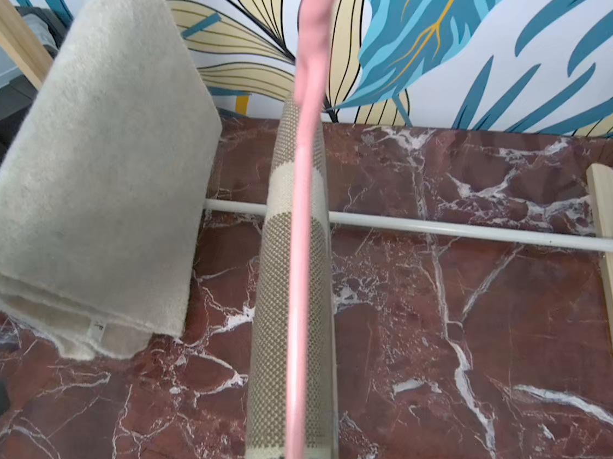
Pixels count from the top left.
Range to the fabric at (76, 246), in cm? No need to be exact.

28 cm.

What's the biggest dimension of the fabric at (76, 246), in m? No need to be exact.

0.29 m.

